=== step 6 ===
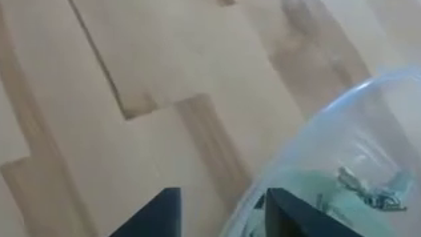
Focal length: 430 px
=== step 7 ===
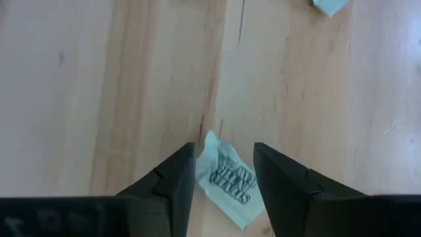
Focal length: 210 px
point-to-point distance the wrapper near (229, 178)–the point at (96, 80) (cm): 10.0
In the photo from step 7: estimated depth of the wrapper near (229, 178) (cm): 12.5
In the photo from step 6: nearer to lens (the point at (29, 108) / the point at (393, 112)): point at (29, 108)
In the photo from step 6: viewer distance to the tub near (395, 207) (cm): 21.0
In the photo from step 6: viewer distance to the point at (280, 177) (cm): 20.7
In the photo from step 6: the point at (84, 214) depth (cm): 17.5
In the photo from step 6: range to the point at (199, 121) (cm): 21.0
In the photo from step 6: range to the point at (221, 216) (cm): 19.4
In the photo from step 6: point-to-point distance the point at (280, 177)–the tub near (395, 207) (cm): 5.7
